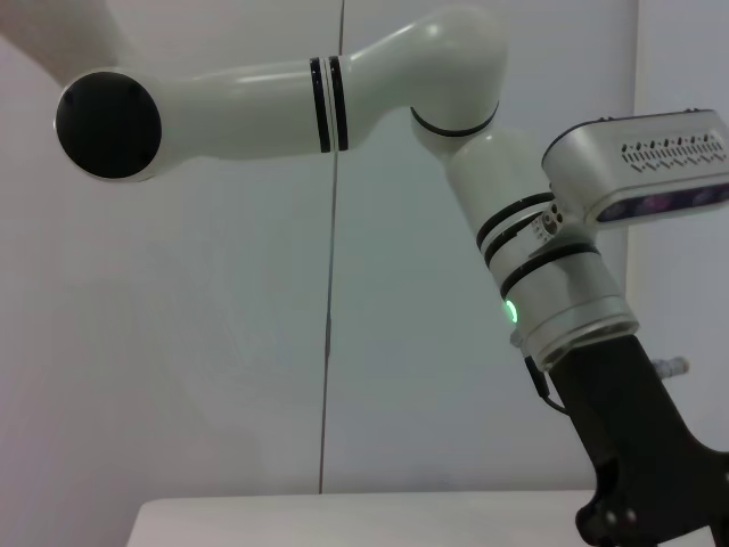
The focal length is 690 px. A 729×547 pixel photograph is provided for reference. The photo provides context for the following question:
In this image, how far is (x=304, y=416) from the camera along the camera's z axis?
81.5 cm

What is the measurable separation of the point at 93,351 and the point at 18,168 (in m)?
0.213

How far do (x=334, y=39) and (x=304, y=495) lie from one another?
528 millimetres

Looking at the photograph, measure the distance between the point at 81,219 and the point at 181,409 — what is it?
23.9cm

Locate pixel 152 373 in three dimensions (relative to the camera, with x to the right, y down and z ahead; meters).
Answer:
(-0.248, 0.110, 0.782)

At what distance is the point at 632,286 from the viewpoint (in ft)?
2.843

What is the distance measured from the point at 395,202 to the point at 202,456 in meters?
0.371

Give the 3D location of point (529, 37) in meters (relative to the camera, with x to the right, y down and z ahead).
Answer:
(0.190, -0.288, 0.840)

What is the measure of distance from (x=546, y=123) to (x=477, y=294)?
226 mm

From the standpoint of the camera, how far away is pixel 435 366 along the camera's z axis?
0.838 m

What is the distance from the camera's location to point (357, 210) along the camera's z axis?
32.06 inches

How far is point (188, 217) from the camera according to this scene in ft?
2.564

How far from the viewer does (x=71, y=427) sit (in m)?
0.768

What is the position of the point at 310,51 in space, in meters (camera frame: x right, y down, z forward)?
(-0.071, -0.256, 0.795)

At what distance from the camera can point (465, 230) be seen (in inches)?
33.01

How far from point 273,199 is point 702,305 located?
0.488m

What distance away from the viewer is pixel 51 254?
0.759 m

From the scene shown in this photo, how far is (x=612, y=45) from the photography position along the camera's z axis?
2.823 ft
